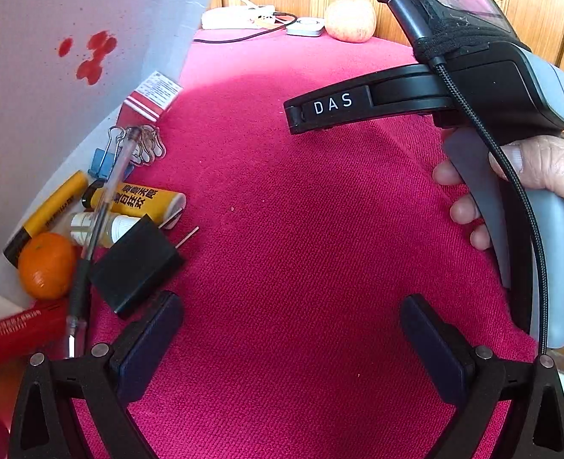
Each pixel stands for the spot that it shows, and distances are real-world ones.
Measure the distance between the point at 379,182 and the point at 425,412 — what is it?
0.133 meters

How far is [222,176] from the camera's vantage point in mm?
160

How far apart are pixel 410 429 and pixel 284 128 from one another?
20.4 centimetres

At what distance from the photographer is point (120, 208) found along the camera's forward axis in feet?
0.433

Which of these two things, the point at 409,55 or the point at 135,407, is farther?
the point at 409,55

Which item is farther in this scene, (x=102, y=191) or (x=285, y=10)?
(x=285, y=10)

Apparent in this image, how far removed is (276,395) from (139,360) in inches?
2.19

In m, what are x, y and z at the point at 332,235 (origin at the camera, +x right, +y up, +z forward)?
(0.026, -0.003, 0.134)

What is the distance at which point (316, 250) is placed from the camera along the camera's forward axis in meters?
0.130

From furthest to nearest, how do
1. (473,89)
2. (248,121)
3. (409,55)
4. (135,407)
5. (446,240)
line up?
1. (409,55)
2. (248,121)
3. (446,240)
4. (135,407)
5. (473,89)

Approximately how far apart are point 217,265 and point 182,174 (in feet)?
0.243

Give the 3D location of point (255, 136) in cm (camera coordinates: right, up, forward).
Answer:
(-2.0, 6.8, 18.3)

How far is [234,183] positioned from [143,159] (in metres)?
0.072

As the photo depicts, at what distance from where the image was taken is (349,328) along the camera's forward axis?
4.21 inches

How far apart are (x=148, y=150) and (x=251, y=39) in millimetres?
311

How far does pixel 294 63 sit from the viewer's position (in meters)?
0.268

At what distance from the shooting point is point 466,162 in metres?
0.103

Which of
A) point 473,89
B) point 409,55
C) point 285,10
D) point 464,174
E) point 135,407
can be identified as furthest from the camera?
point 285,10

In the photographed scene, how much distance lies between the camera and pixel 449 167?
12.0 cm

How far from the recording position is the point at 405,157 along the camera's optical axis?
0.168 m

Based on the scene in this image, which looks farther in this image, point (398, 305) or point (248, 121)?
point (248, 121)

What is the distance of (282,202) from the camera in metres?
0.147

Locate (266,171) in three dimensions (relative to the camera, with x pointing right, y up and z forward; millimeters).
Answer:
(-10, 36, 162)
